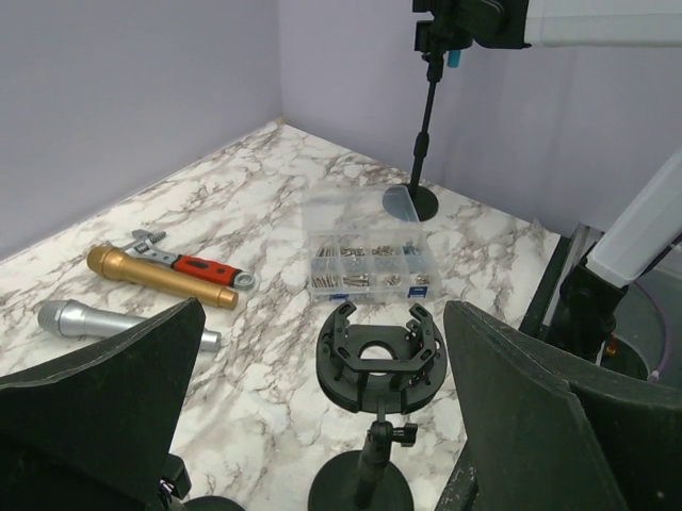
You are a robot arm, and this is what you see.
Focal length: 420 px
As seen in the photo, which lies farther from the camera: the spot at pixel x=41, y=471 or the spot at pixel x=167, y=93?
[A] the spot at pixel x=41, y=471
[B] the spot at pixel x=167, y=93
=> B
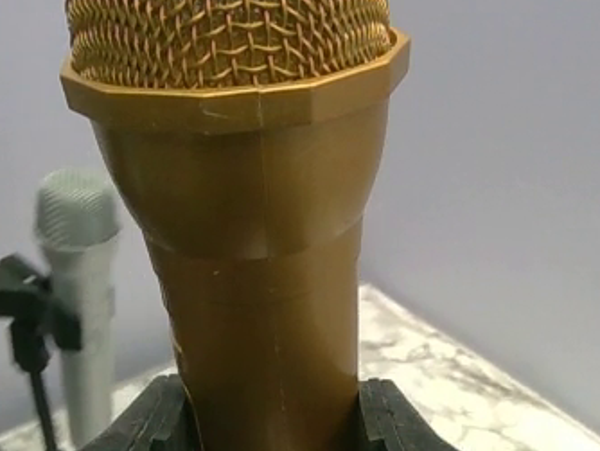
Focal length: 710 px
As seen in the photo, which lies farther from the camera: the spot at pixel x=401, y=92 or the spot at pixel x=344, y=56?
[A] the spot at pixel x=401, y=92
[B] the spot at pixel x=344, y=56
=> A
